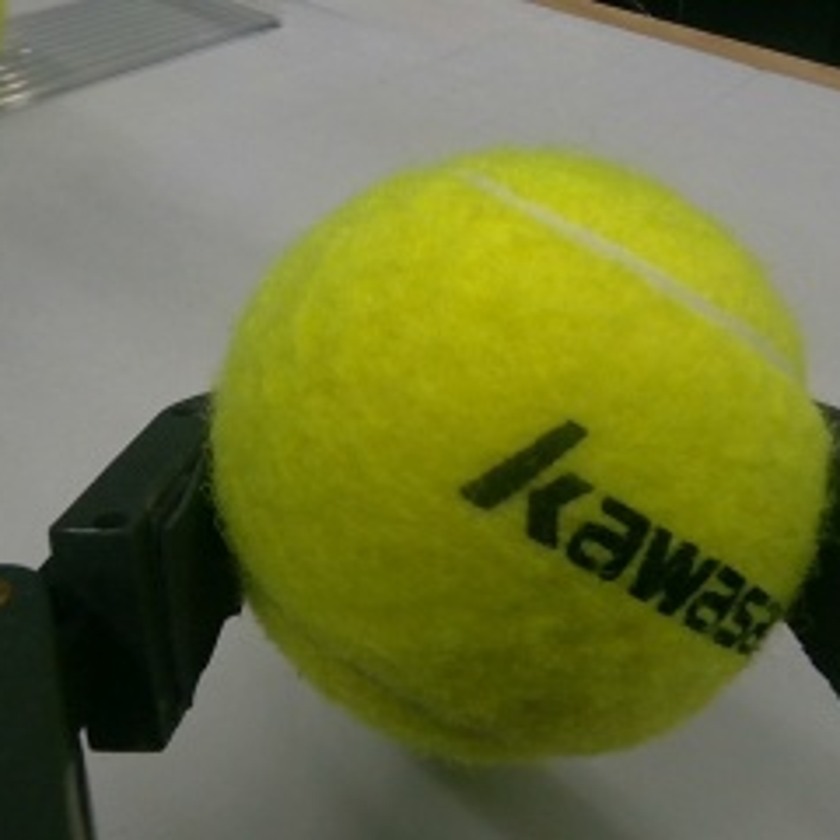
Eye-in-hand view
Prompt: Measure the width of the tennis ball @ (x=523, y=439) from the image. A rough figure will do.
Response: 5 cm

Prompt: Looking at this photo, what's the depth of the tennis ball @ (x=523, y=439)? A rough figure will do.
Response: 5 cm

